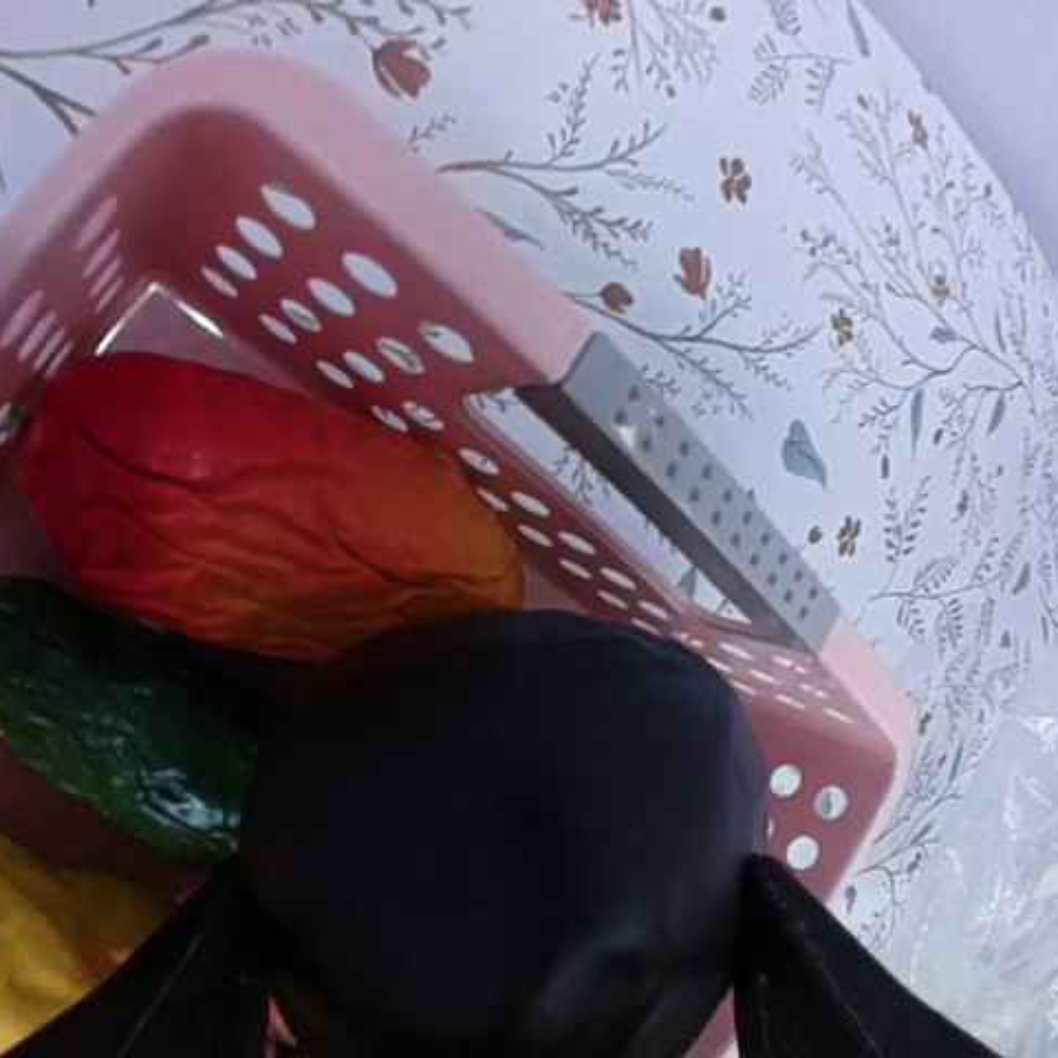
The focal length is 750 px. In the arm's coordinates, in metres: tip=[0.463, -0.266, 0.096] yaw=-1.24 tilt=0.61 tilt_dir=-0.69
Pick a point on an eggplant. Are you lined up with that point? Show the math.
Eggplant: pixel (505, 838)
Where the gripper would land if it went straight down: (500, 899)
Offset right in the image ≈ -0.009 m
Offset up in the image ≈ 0.022 m
Image right, in the arm's axes = (cos(yaw), sin(yaw)) = (cos(-1.24), sin(-1.24)) = (0.325, -0.946)
Image up, in the arm's axes = (-sin(yaw), cos(yaw)) = (0.946, 0.325)
Move = offset right × image right + offset up × image up = -0.009 × (0.325, -0.946) + 0.022 × (0.946, 0.325) = (0.018, 0.016) m
New position = tip + move = (0.463, -0.266) + (0.018, 0.016) = (0.481, -0.250) m
Distance to move = √(0.018² + 0.016²) = 0.024 m
Lined up (within 0.02 m)? 0.024 ≥ 0.02, so no
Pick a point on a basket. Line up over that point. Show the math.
Basket: pixel (351, 243)
Where the gripper would land if it went straight down: (500, 899)
Offset right in the image ≈ -0.010 m
Offset up in the image ≈ 0.087 m
Image right, in the arm's axes = (cos(yaw), sin(yaw)) = (cos(-1.24), sin(-1.24)) = (0.325, -0.946)
Image up, in the arm's axes = (-sin(yaw), cos(yaw)) = (0.946, 0.325)
Move = offset right × image right + offset up × image up = -0.010 × (0.325, -0.946) + 0.087 × (0.946, 0.325) = (0.079, 0.038) m
New position = tip + move = (0.463, -0.266) + (0.079, 0.038) = (0.542, -0.228) m
Distance to move = √(0.079² + 0.038²) = 0.088 m
Lined up to begin with (within 0.02 m)? 0.088 ≥ 0.02, so no
